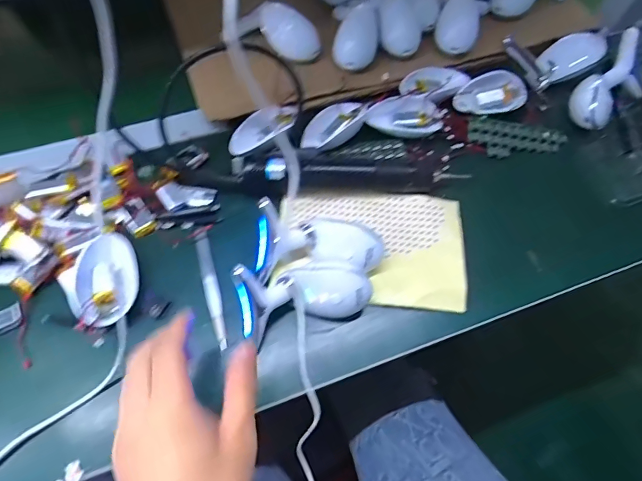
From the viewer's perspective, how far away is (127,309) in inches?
14.44

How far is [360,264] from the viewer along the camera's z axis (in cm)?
38.4

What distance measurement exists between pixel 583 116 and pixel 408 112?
0.634 feet

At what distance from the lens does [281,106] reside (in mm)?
469

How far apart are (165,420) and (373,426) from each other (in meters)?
0.361

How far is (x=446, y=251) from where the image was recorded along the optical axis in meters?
0.423

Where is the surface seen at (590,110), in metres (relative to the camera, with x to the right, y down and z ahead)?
(0.295, -0.142, 0.457)

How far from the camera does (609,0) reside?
58.2cm

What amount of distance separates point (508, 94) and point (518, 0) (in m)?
0.149

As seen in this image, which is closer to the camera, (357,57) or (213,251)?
(213,251)

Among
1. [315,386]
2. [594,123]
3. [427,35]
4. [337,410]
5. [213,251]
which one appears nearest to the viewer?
[315,386]

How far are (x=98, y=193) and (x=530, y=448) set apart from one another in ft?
3.695

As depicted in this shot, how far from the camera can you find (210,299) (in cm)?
39.0

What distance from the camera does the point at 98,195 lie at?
1.369 ft

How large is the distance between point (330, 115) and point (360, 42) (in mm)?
107

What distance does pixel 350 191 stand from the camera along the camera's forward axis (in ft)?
1.446

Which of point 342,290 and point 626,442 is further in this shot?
point 626,442

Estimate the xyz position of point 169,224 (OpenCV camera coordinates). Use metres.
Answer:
(-0.153, -0.016, 0.420)

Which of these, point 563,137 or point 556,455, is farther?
point 556,455

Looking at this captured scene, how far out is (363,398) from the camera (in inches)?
23.48

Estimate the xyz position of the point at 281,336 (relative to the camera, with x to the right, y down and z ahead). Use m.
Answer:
(-0.036, 0.086, 0.378)

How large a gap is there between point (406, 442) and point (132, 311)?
13.57 inches

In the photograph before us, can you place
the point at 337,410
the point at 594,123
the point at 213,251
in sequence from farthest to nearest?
1. the point at 337,410
2. the point at 594,123
3. the point at 213,251
